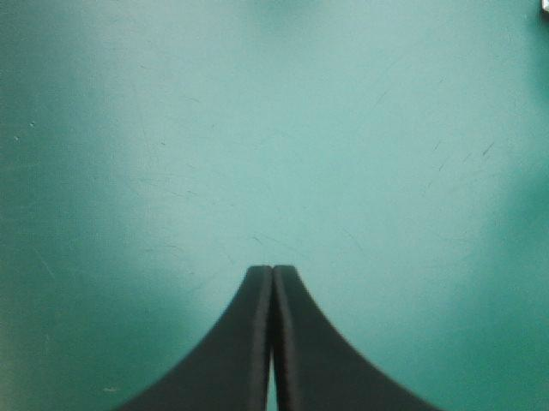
Query: Compute the norm of the vector from pixel <33, 265> to pixel <501, 319>. [metres]
Result: 0.356 metres
Query: Which is further into the scene, pixel <411, 95> or pixel <226, 154>?
Result: pixel <411, 95>
Query: Quick one: depth of pixel <234, 21>, in metres?
Result: 0.360 metres
Query: What's the range from the camera to pixel <228, 92>, in metres?
Result: 0.342 metres
Query: Checking: how far is pixel <411, 95> from pixel <228, 92>, in metres?
Result: 0.166 metres
